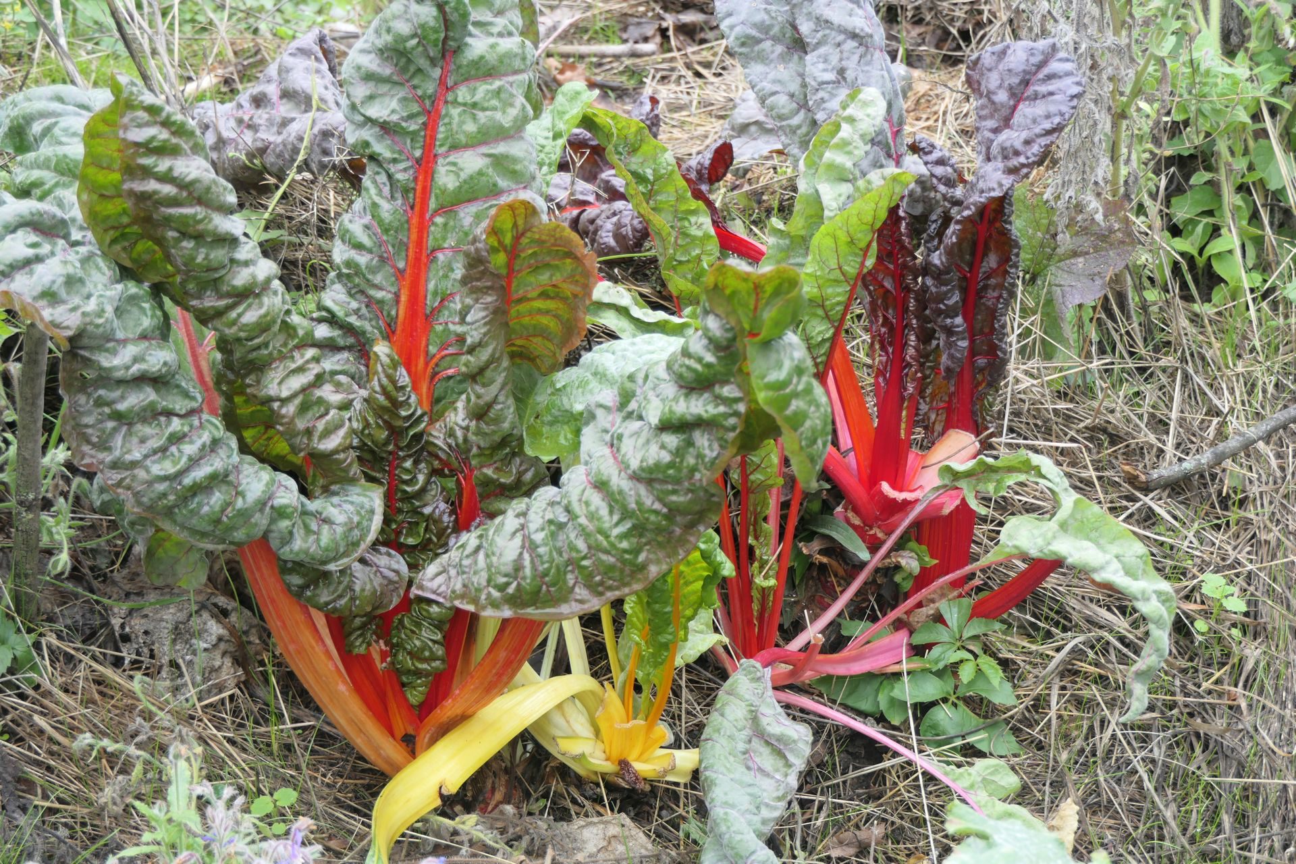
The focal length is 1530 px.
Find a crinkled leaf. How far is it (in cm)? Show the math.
Location: (617, 489)
Opposite edges: (485, 613), (757, 314)
Apparent size = sqrt((757 - 485)^2 + (613 - 314)^2) = 404 px
Physical size: about 21.2 cm
Depth = focal length * physical size / apparent size = 1530 * 21.2 / 404 = 80.3 cm
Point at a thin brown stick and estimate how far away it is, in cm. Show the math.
Location: (28, 474)
Opposite edges: (25, 619), (32, 324)
Apparent size = sqrt((32 - 25)^2 + (619 - 324)^2) = 295 px
Physical size: about 17.7 cm
Depth = focal length * physical size / apparent size = 1530 * 17.7 / 295 = 91.8 cm
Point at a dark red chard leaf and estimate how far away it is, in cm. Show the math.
Location: (987, 219)
Opposite edges: (939, 429), (1033, 44)
Apparent size = sqrt((1033 - 939)^2 + (429 - 44)^2) = 396 px
Physical size: about 26.5 cm
Depth = focal length * physical size / apparent size = 1530 * 26.5 / 396 = 102.4 cm
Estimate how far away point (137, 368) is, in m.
0.794
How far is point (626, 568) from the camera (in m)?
0.805
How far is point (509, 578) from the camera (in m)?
0.824
